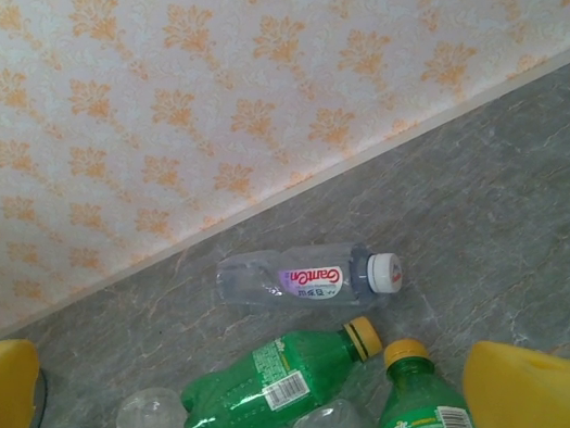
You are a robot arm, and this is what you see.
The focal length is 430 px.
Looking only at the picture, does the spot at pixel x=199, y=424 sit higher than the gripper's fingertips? No
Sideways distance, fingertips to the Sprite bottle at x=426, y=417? 0.099 m to the right
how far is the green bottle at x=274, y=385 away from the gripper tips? 0.237 m
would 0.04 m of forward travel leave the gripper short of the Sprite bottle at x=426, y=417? Yes
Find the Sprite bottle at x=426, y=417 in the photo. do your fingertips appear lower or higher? Higher
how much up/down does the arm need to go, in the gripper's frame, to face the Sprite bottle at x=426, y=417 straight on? 0.142 m down
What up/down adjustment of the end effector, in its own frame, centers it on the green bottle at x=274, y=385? 0.182 m down
